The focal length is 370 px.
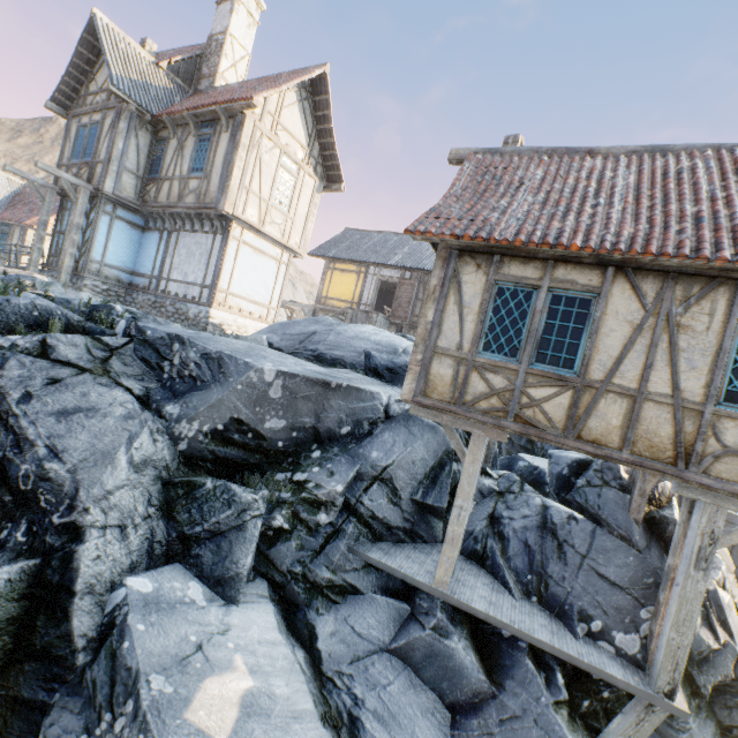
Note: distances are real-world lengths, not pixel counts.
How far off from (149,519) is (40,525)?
1318mm

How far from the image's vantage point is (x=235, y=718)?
16.0 feet

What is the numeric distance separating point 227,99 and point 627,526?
15.4m

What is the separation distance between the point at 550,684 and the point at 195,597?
18.6 ft

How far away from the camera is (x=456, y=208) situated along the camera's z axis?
23.4 feet

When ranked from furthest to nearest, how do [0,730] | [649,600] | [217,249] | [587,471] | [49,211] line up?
[49,211], [217,249], [587,471], [649,600], [0,730]

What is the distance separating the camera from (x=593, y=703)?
19.1ft

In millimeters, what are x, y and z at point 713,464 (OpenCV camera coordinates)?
(4737, 1309, 5078)

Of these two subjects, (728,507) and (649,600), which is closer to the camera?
(728,507)

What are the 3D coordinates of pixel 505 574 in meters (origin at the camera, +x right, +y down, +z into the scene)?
(2.67, 4.02, 7.21)

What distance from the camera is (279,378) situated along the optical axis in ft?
22.8

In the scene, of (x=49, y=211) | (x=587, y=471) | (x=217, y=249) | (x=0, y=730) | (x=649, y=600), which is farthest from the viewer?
(x=49, y=211)

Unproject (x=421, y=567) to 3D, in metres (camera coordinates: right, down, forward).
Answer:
(1.00, 3.80, 7.05)

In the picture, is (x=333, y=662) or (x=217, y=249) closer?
(x=333, y=662)

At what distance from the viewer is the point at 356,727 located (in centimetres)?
584

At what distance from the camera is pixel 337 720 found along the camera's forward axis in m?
5.87

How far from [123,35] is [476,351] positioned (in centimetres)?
1766

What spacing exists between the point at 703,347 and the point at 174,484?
27.6 ft

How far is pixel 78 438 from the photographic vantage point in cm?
554

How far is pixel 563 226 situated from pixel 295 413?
5736 mm

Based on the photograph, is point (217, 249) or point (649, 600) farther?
point (217, 249)

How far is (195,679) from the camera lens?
15.8ft

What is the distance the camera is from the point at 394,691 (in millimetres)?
6250
